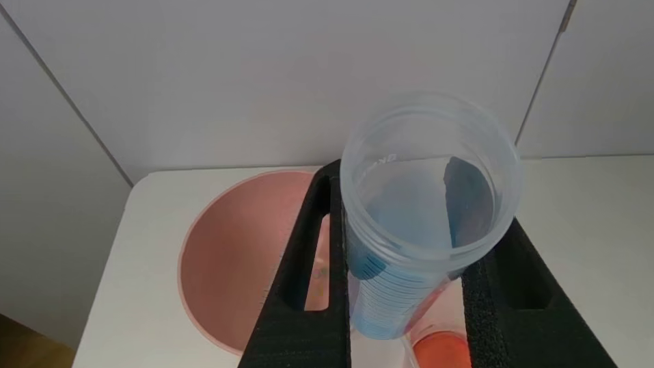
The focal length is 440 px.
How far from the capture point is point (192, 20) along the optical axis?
0.327 m

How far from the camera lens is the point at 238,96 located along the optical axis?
1.266ft

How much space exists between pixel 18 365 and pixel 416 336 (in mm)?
1236

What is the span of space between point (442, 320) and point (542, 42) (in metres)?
0.235

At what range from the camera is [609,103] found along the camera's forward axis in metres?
0.381

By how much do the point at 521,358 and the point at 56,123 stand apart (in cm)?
45.2

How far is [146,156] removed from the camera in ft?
1.493

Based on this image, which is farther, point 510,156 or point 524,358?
point 510,156

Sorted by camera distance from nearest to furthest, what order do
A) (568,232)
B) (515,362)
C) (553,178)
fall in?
(515,362) → (568,232) → (553,178)

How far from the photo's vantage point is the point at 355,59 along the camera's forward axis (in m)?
0.351

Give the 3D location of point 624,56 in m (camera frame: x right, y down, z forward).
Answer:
(0.242, -0.104, 0.339)

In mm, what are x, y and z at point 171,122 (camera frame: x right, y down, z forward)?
(-140, -56, 413)

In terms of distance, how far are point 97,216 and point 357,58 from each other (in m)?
0.387

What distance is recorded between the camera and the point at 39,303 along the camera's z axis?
792mm

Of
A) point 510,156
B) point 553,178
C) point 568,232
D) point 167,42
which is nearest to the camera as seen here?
point 510,156

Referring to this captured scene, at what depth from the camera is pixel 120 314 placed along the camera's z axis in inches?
15.39

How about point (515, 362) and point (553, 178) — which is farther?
point (553, 178)

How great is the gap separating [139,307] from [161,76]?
0.648 ft

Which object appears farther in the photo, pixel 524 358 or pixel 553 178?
pixel 553 178

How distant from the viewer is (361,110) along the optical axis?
1.302 feet

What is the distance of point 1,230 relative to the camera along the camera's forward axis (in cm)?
58.2

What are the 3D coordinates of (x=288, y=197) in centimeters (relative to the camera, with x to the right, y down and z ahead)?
(-3.2, 1.1, 38.0)

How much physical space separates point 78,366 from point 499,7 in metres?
0.429
